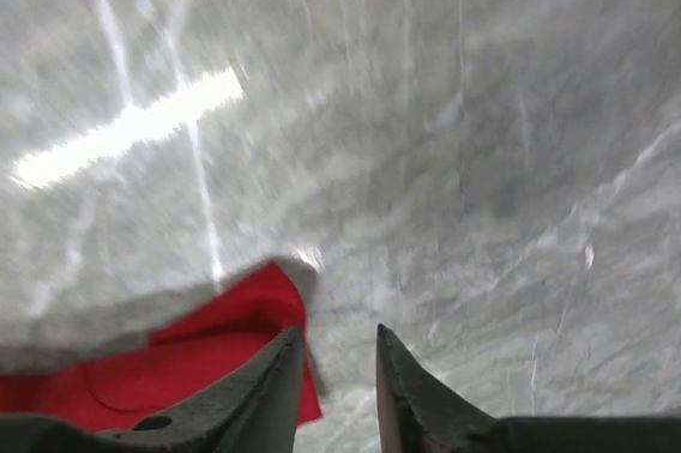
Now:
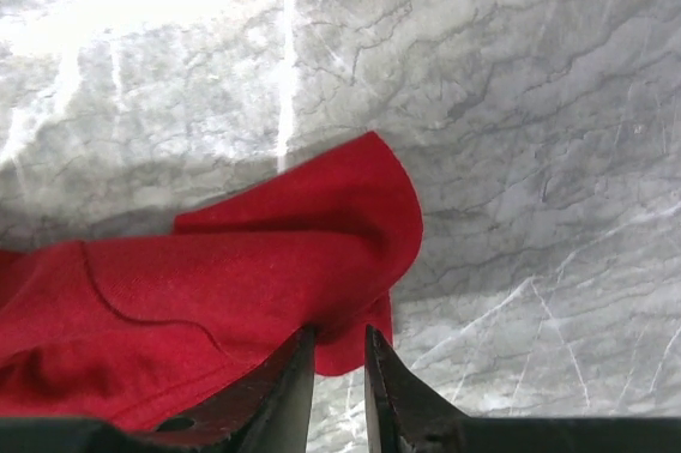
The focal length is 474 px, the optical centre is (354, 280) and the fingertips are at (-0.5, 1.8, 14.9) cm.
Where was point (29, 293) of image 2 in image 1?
[50, 402]
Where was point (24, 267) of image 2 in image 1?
[48, 386]
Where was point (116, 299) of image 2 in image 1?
[107, 397]
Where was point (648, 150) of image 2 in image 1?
[460, 250]
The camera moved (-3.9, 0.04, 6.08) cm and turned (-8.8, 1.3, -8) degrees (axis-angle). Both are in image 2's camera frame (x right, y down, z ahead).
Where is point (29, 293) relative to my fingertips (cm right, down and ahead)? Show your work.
In image 1: (50, 402)
Lens distortion: small
Corrected for the turn = (50, 402) rotated by (8.8, -1.3, 8) degrees = (32, 285)
Parallax in y = 285 − 293 = -8 px, too small to triangulate
Estimated depth ≈ 14.3 cm
Right of the camera ≈ -10.0 cm
Down from the camera ≈ 0.4 cm
Offset = (right, down, depth) − fingertips = (-10.0, 0.4, 14.3) − (-0.5, 1.8, 14.9) = (-9.5, -1.4, -0.6) cm
Between the fingers? no
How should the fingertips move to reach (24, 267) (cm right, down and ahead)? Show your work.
In image 1: (48, 386)
Lens distortion: small
Corrected for the turn = (48, 386) rotated by (8.8, -1.3, 8) degrees = (31, 269)
Parallax in x = 31 − 24 = 7 px, too small to triangulate
Estimated depth ≈ 15.0 cm
Right of the camera ≈ -10.6 cm
Down from the camera ≈ -0.4 cm
Offset = (right, down, depth) − fingertips = (-10.6, -0.4, 15.0) − (-0.5, 1.8, 14.9) = (-10.1, -2.2, 0.1) cm
Between the fingers? no
